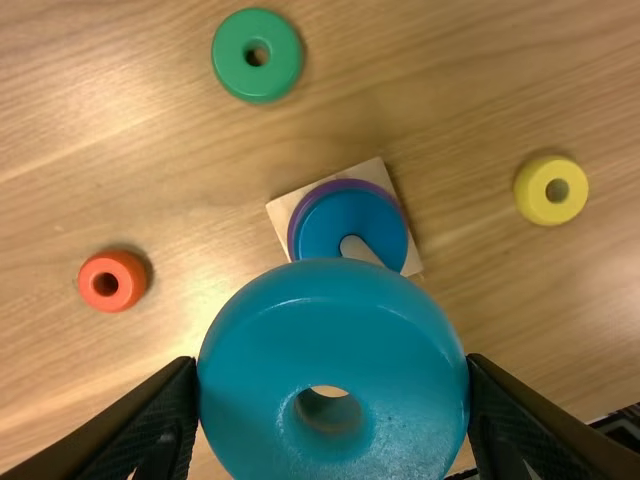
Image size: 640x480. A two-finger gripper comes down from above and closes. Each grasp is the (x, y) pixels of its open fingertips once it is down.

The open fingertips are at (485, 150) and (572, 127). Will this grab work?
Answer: No

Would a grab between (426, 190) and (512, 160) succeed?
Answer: No

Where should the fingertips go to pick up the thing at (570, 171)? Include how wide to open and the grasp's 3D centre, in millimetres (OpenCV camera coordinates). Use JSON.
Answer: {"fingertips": [[538, 237], [548, 142]], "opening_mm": 68, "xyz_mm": [160, -34, 282]}

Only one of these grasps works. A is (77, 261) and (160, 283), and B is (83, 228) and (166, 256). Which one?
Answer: A

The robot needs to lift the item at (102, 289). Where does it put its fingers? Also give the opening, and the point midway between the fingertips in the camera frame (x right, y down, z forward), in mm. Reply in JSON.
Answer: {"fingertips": [[93, 239], [140, 317]], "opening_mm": 65, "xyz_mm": [-147, 29, 277]}

